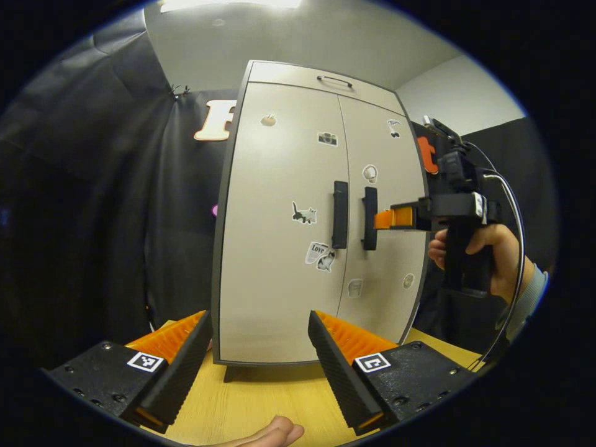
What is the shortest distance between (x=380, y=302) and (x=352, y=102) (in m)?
0.585

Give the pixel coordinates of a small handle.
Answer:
(334, 79)

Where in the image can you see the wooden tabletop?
(262, 397)

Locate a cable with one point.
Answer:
(513,205)

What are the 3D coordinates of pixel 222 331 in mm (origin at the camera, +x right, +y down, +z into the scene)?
(-146, 256, 334)

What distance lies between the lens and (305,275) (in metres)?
0.376

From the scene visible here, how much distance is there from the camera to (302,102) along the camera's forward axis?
411mm

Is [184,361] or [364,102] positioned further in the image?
[364,102]

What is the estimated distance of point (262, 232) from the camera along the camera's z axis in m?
0.361

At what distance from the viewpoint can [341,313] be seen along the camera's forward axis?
0.390 meters

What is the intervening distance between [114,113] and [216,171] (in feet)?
1.656

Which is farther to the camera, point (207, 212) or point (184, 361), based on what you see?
point (207, 212)

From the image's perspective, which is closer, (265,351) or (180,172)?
(265,351)

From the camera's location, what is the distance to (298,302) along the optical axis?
0.371 m

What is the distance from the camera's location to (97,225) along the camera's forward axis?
34.8 centimetres

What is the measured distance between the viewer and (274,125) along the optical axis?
0.385m

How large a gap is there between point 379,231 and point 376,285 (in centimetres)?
13.5

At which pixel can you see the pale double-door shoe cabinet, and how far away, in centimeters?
[274,261], 36.4 centimeters

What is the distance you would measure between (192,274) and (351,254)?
0.650 meters

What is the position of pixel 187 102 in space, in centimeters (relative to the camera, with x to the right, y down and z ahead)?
(-54.3, -74.2, 74.4)

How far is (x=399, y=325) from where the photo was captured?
42.2 cm
